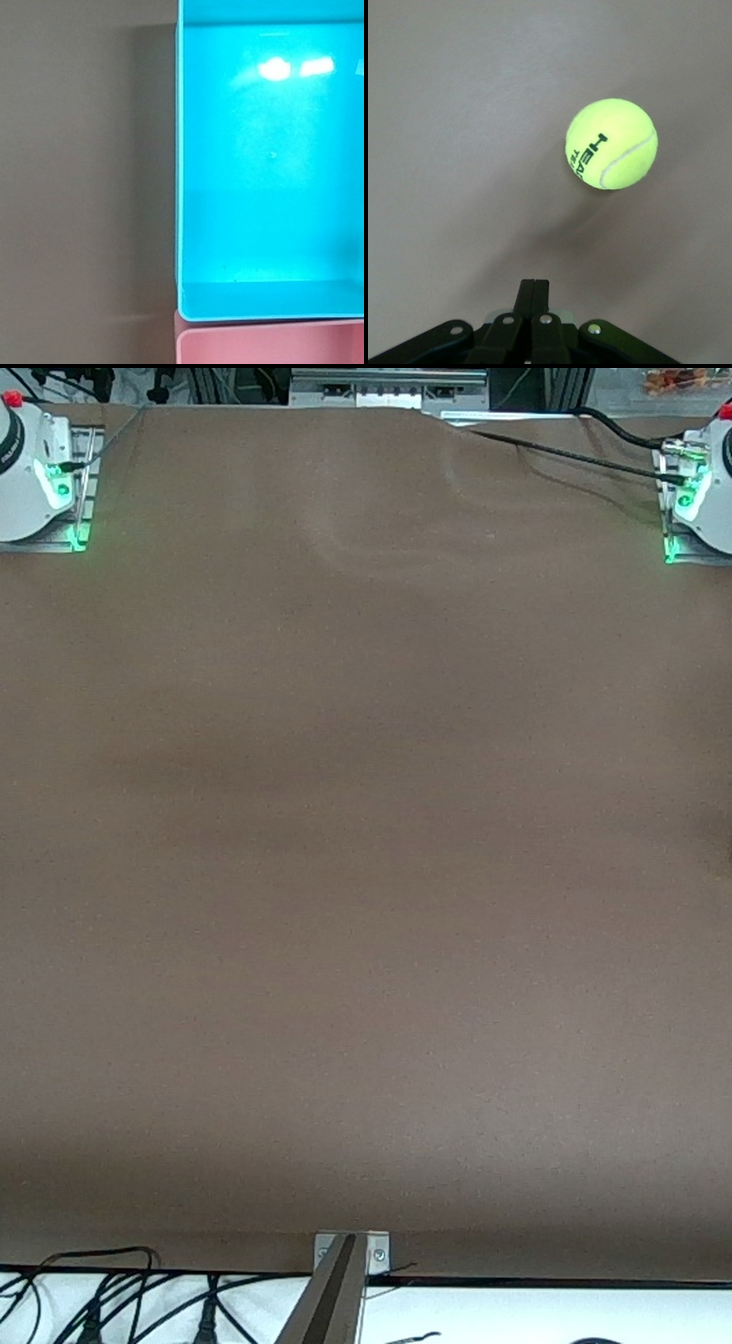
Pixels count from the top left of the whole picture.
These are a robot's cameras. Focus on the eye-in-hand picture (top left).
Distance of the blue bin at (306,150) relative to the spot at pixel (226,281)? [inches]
7.0
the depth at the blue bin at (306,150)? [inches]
23.5
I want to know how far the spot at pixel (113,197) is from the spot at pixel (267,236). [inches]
7.4
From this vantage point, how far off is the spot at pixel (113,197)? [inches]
22.4
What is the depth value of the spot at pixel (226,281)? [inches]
23.4
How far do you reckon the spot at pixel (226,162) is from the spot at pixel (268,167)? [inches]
1.9
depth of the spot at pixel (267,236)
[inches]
23.5
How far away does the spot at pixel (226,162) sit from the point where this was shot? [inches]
23.0
